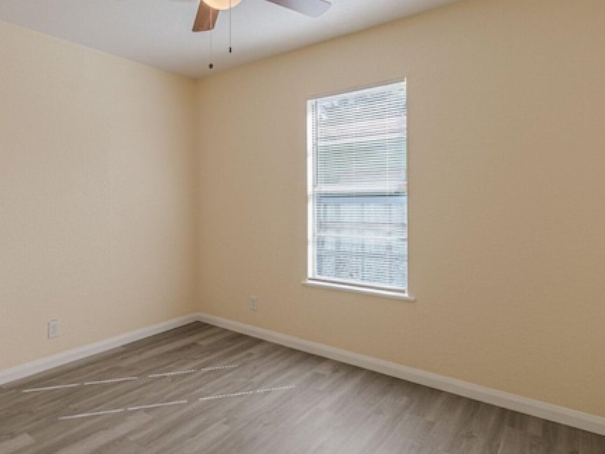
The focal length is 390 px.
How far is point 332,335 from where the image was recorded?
3470mm

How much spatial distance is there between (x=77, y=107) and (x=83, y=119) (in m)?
0.11

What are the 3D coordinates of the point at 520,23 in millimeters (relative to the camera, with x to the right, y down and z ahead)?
(1339, -1284, 2603)

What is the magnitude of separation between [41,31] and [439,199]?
129 inches

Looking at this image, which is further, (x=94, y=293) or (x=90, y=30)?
(x=94, y=293)

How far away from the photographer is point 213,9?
2143mm

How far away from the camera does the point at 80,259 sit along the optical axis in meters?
3.17

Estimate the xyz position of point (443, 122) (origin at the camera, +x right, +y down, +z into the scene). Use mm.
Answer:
(967, -744, 2899)

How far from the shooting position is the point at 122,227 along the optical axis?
351 centimetres

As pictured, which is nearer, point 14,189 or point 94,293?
point 14,189

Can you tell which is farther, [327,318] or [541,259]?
[327,318]

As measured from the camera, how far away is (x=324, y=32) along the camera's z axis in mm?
3122

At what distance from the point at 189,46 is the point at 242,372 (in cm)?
273

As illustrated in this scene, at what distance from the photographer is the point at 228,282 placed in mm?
4081

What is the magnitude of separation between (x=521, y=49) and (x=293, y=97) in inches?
67.3

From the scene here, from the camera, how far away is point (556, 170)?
8.44 ft

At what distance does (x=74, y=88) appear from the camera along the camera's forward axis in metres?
3.02

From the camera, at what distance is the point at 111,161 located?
3365 millimetres

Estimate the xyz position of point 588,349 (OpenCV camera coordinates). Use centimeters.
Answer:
(161, 69, 257)

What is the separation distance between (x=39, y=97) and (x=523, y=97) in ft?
11.3

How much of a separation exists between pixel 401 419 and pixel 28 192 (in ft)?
10.0
